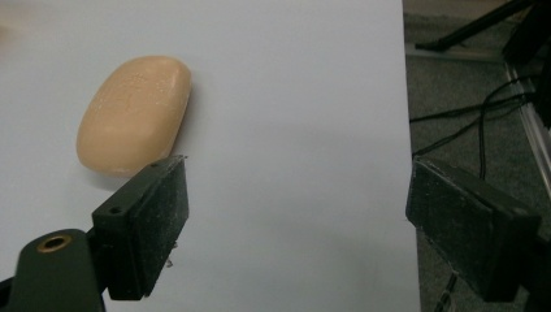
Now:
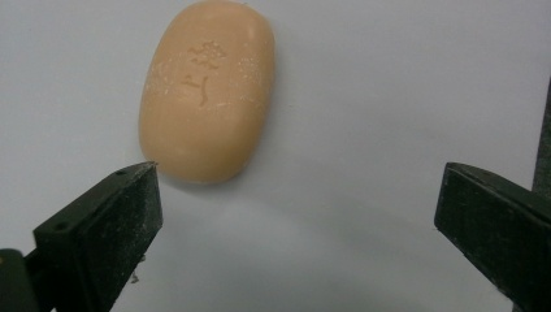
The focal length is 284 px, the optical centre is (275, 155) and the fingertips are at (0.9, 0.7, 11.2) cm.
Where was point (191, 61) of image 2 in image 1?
[121, 87]
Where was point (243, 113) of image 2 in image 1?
[159, 113]
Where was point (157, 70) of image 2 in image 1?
[96, 97]
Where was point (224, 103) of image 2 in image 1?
[143, 108]
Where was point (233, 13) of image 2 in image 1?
[156, 58]
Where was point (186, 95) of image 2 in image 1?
[114, 106]
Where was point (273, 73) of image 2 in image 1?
[189, 96]
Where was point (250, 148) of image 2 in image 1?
[166, 140]
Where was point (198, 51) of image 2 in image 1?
[127, 80]
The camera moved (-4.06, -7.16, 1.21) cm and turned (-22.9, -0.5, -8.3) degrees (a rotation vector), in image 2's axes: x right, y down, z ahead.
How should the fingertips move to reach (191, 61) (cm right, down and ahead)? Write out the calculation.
In image 1: (121, 87)
Lens distortion: small
With the camera's turn undone = (121, 87) rotated by (22.9, 0.5, 8.3) degrees = (113, -82)
Shift in y = -82 − 61 = -143 px
Pixels from centre = -82 − 155 = -237 px
Depth = (focal length × move down − pixels from centre × move ahead) ÷ shift = (284 × (-7.16) − (-237) × 1.21) ÷ (-143) = (-2033.44 − (-286.77)) ÷ (-143) = -1746.67 ÷ (-143) = 12.2 cm
Right of the camera = (x − centre x) × depth ÷ focal length = (191 − 275) × 12.2 ÷ 284 = -3.6 cm
Down from the camera = (y − centre y) × depth ÷ focal length = (61 − 155) × 12.2 ÷ 284 = -4.0 cm
Offset = (right, down, depth) − fingertips = (-3.6, -4.0, 12.2) − (0.9, 0.7, 11.2) = (-4.5, -4.7, 1.0) cm
Would the fingertips close on that exact spot? no
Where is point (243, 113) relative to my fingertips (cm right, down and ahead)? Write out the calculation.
In image 1: (159, 113)
Lens distortion: small
With the camera's turn undone = (159, 113) rotated by (22.9, 0.5, 8.3) degrees = (160, -37)
Shift in y = -37 − 113 = -150 px
Pixels from centre = -37 − 155 = -192 px
Depth = (focal length × move down − pixels from centre × move ahead) ÷ shift = (284 × (-7.16) − (-192) × 1.21) ÷ (-150) = (-2033.44 − (-232.32)) ÷ (-150) = -1801.12 ÷ (-150) = 12.0 cm
Right of the camera = (x − centre x) × depth ÷ focal length = (243 − 275) × 12.0 ÷ 284 = -1.4 cm
Down from the camera = (y − centre y) × depth ÷ focal length = (113 − 155) × 12.0 ÷ 284 = -1.8 cm
Offset = (right, down, depth) − fingertips = (-1.4, -1.8, 12.0) − (0.9, 0.7, 11.2) = (-2.3, -2.5, 0.8) cm
Would the fingertips close on that exact spot? no
